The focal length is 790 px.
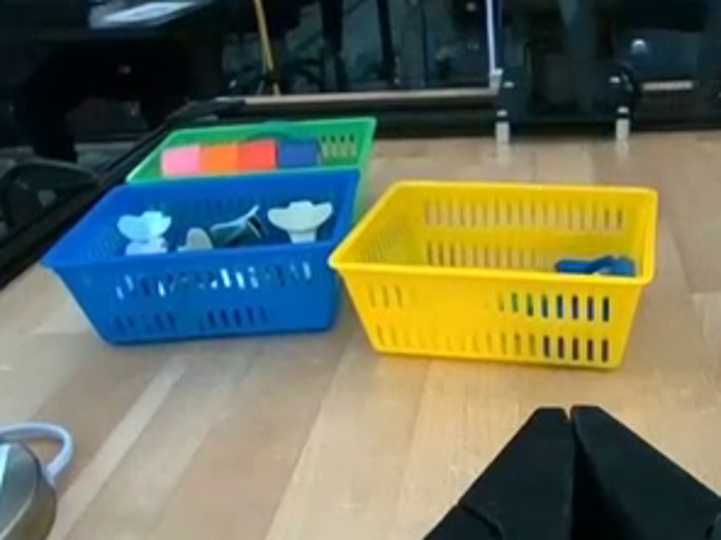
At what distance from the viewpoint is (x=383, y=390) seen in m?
0.377

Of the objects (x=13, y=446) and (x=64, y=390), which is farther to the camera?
(x=64, y=390)

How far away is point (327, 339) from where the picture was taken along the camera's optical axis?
1.402 ft

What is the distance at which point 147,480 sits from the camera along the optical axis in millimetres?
342

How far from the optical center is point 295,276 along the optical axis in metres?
0.417

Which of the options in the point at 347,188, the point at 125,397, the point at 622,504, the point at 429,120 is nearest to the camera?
the point at 622,504

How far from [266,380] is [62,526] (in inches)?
4.44

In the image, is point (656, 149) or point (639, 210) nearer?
point (639, 210)

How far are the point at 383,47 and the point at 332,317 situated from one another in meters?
2.815

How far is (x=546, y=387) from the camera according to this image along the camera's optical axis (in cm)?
35.9

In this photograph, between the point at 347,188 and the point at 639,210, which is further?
the point at 347,188

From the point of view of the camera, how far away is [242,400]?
388mm

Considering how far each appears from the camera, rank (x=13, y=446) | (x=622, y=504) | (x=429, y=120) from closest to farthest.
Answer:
(x=622, y=504) → (x=13, y=446) → (x=429, y=120)

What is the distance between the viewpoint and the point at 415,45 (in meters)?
3.057

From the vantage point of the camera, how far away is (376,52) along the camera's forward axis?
3106mm

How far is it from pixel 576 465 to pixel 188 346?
377 millimetres

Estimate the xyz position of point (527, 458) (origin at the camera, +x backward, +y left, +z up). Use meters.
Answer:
(-0.083, -0.018, -0.021)

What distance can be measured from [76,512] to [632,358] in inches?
9.98

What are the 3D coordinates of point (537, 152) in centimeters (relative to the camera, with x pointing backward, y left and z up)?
(-66.7, -15.2, 10.1)

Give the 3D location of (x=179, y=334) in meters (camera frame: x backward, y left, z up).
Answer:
(-0.443, 0.095, -0.035)

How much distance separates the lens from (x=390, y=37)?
10.140 feet

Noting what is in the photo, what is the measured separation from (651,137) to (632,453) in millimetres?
642

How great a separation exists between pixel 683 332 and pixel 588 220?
9.3 cm
